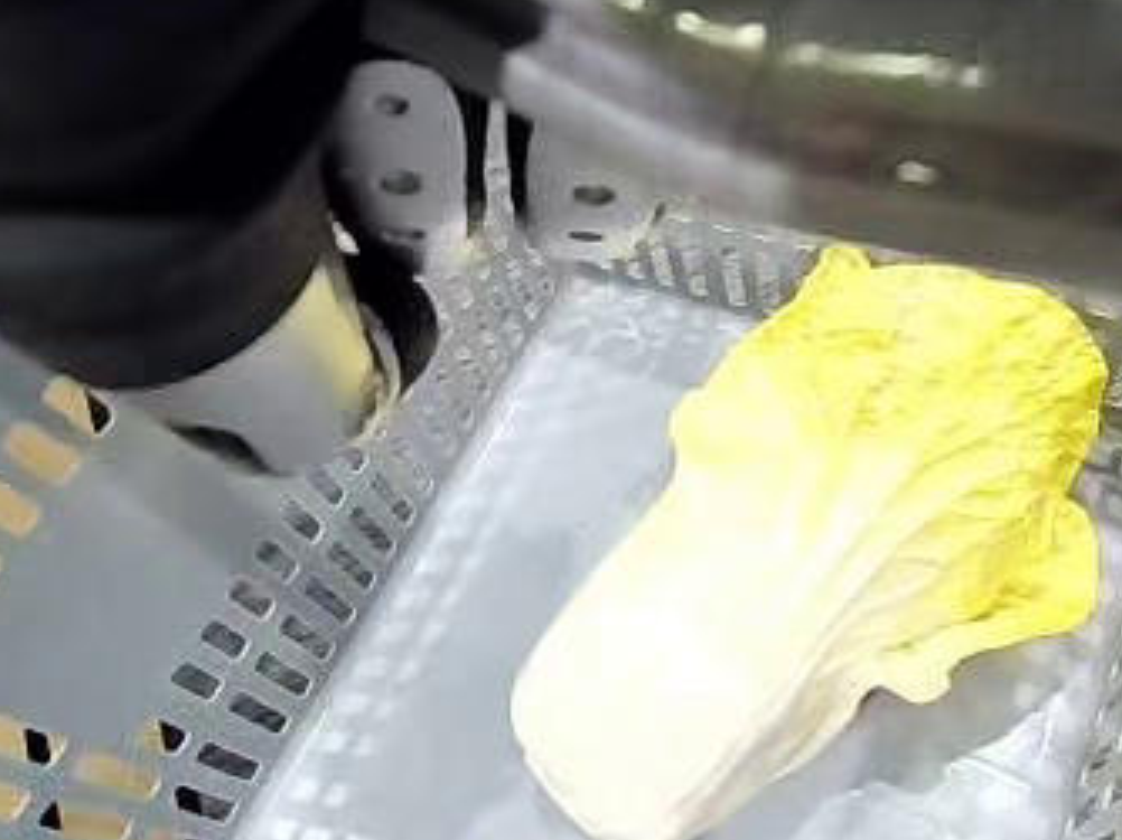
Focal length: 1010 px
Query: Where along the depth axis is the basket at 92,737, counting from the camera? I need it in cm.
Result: About 26.1 cm
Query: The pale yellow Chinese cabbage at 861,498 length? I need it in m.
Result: About 0.163 m
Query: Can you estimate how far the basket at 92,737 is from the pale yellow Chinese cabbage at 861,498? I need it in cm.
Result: About 20.2 cm
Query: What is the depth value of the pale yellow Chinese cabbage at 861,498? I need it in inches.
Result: About 9.6 in
